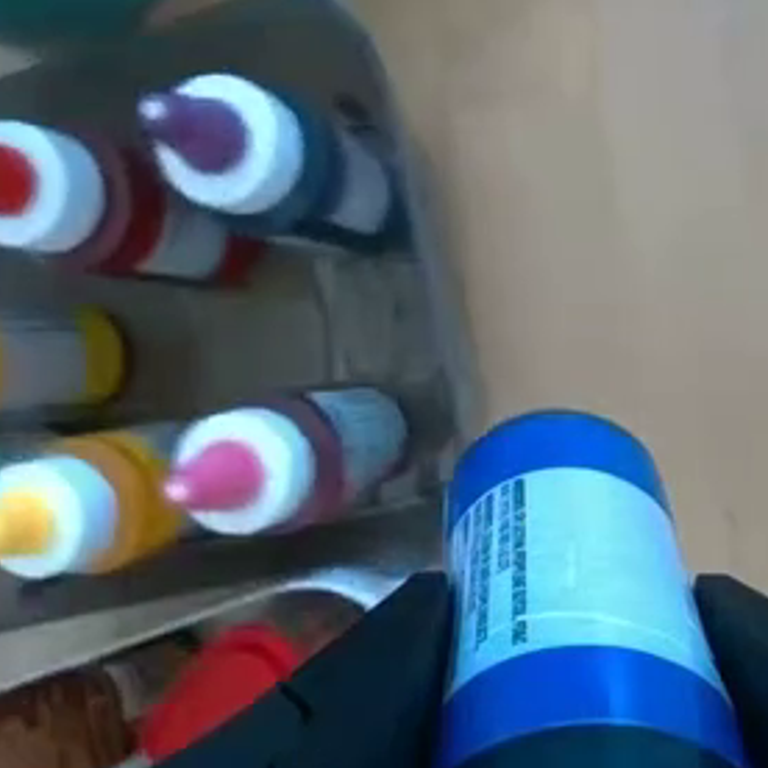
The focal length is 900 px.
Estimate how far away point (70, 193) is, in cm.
19.6
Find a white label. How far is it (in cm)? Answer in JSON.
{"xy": [566, 555], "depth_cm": 9.5}
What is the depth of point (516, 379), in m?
0.285
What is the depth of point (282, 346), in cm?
29.5
